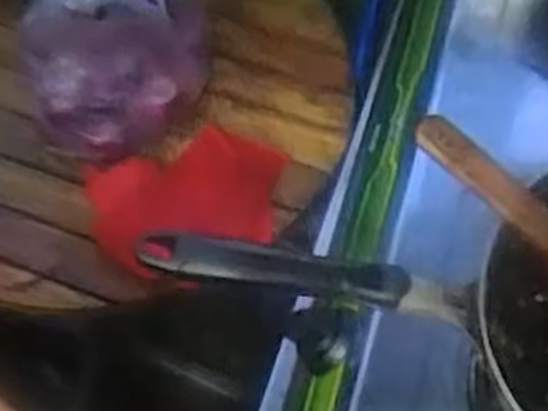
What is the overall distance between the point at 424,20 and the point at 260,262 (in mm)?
421

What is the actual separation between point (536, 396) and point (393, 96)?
34.3cm

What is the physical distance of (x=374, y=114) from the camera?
0.92 metres

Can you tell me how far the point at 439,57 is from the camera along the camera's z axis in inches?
34.59

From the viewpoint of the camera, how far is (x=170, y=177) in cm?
101.9

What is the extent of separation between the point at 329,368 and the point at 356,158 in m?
0.23

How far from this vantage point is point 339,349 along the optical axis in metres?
0.72

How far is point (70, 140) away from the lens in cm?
103.4

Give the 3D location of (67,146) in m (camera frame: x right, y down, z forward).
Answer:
(-0.211, -0.060, 1.036)

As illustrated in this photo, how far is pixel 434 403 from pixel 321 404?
0.08 metres

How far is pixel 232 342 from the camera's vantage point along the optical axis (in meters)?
1.57

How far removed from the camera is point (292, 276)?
0.61 metres

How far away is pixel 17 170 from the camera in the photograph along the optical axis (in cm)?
103.3

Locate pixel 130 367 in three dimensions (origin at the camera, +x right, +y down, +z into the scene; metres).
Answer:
(-0.225, 0.253, 1.577)

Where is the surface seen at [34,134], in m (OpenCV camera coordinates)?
(-0.250, -0.074, 1.055)

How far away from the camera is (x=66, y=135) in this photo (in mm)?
1034

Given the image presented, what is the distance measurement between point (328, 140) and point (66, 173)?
27.7cm

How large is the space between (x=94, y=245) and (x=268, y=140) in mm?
227
